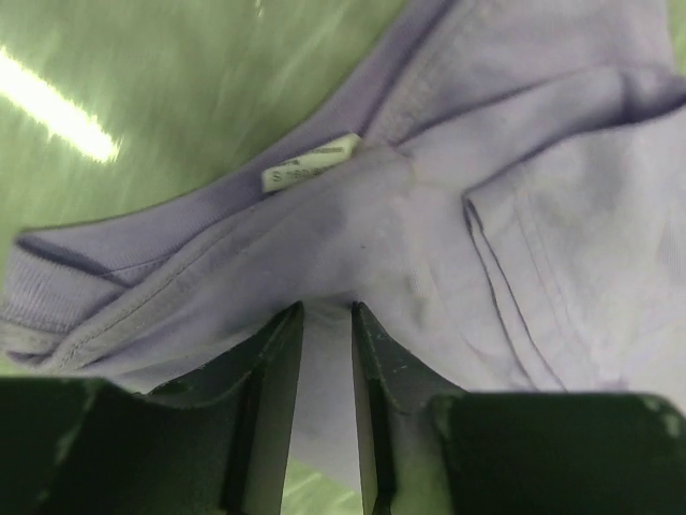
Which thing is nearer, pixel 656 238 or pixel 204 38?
pixel 204 38

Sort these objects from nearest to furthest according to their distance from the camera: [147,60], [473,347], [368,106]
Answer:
[147,60], [368,106], [473,347]

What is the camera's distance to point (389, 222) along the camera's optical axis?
0.149 meters

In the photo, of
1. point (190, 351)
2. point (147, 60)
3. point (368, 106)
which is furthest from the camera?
point (190, 351)

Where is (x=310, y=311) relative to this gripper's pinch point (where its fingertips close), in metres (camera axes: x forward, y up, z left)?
(0.007, -0.001, 0.006)

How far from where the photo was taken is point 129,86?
104 millimetres

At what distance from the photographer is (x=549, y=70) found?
0.140 m

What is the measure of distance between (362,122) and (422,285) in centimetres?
7.0

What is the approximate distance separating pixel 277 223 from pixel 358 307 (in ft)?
0.124

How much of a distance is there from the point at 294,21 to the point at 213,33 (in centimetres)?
2.1

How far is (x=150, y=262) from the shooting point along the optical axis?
128mm

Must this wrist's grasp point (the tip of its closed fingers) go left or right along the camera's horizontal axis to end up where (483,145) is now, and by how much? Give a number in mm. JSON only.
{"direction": "right", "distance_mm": 56}

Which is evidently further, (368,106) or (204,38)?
(368,106)

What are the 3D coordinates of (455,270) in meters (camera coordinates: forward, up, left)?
(0.169, -0.004, -0.046)

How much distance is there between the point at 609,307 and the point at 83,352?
0.232 metres

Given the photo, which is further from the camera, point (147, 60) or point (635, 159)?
point (635, 159)

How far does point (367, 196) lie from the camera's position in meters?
0.142

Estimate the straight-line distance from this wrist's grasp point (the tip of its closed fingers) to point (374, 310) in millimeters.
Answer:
24

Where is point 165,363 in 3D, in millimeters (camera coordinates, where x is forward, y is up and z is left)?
(149, -37, 63)

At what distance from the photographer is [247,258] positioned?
0.137 m

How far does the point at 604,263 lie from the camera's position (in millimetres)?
192

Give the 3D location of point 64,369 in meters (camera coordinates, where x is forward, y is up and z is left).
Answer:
(0.140, -0.037, 0.093)

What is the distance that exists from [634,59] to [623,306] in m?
0.122

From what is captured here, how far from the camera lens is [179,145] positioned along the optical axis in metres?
0.114

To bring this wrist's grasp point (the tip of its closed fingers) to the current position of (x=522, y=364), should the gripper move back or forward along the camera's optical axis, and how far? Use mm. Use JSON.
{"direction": "forward", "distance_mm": 56}

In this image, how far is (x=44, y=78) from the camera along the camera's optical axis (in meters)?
0.098
